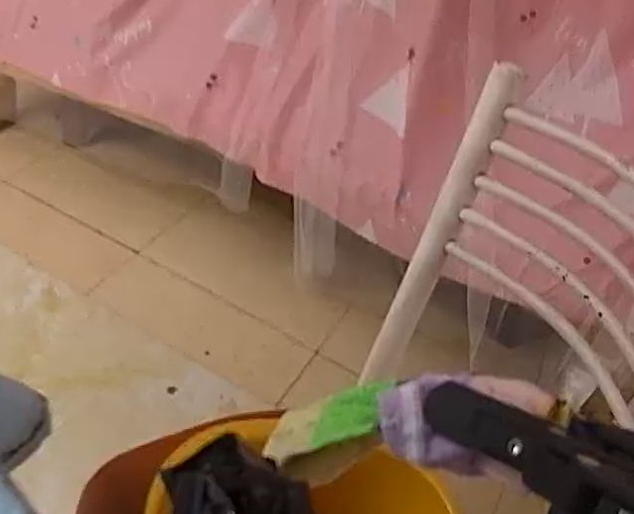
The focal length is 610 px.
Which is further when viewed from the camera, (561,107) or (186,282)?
(186,282)

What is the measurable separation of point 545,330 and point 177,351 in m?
0.837

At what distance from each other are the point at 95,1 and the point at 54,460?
108.4 centimetres

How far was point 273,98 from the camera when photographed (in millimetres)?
1298

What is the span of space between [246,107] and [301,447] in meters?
1.187

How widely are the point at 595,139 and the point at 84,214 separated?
4.019 ft

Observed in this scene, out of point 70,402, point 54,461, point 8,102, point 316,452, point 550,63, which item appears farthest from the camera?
point 8,102

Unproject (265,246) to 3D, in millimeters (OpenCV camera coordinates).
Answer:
(-130, -27, 1557)

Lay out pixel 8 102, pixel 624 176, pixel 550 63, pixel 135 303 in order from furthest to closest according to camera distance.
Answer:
pixel 8 102 → pixel 135 303 → pixel 550 63 → pixel 624 176

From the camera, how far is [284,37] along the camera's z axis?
1.249 m

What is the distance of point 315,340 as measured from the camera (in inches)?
53.43

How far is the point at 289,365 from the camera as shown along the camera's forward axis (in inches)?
50.51

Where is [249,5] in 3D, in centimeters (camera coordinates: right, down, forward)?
(-13.1, -55.3, 124.9)

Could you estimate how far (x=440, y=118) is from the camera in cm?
119.6

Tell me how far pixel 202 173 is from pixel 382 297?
626mm

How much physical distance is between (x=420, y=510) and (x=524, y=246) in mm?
243

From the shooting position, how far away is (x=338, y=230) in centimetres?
146.6

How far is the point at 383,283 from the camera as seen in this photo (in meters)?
1.558

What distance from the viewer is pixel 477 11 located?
1.123 meters

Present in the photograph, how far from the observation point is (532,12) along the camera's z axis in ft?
3.756

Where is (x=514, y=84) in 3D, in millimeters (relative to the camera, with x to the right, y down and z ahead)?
(169, -150, 488)

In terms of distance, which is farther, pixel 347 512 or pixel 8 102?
pixel 8 102
